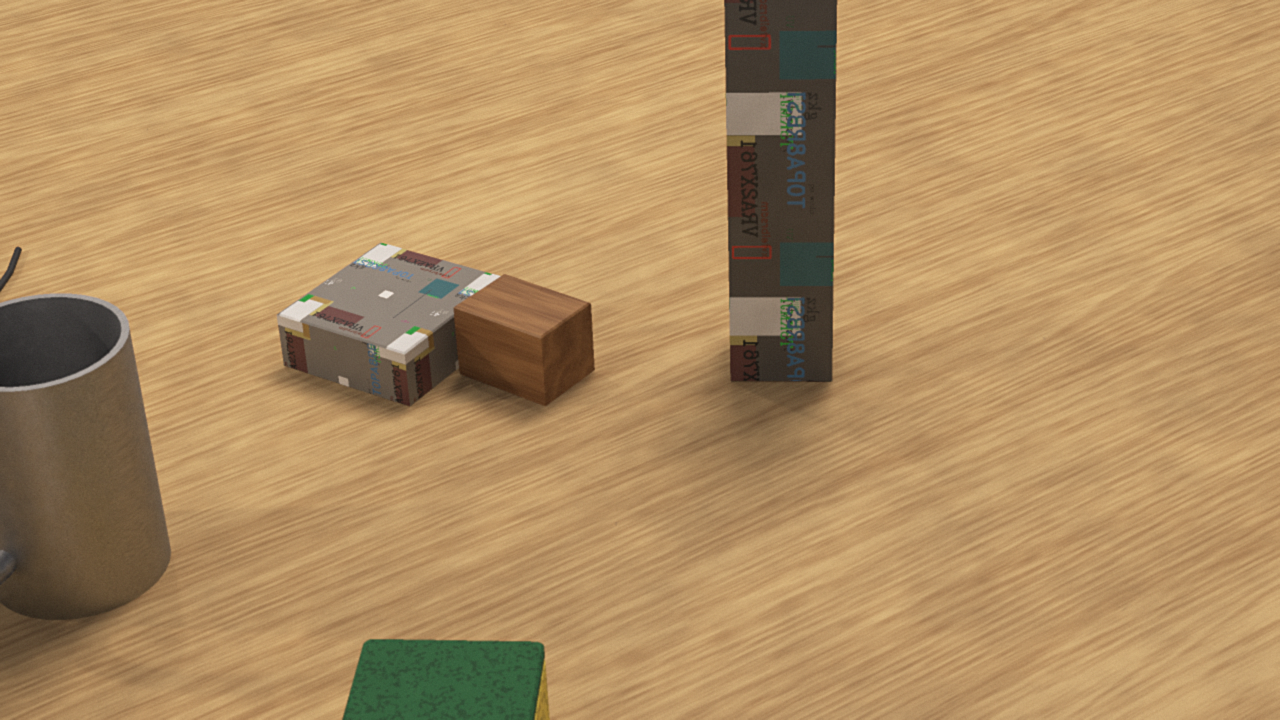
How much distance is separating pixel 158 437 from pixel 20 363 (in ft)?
0.36

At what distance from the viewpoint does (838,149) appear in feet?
3.93

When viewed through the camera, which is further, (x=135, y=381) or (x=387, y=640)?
(x=135, y=381)

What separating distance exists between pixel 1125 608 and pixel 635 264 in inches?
13.72

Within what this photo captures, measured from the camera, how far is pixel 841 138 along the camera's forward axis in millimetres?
1209

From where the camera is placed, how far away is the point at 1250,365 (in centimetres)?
99.1

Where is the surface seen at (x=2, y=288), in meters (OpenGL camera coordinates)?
(-0.325, 0.036, -1.093)

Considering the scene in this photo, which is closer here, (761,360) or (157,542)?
(157,542)

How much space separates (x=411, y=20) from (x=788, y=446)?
0.54m

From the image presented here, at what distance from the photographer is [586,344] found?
0.99 m

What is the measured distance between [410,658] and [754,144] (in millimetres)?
288

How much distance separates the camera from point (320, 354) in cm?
100.2

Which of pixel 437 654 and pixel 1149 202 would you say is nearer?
pixel 437 654

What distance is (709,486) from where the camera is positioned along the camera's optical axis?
0.92m

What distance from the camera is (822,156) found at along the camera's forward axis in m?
0.93

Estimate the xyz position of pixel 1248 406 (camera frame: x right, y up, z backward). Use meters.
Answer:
(0.273, -0.021, -0.962)

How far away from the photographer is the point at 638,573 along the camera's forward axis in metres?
0.87
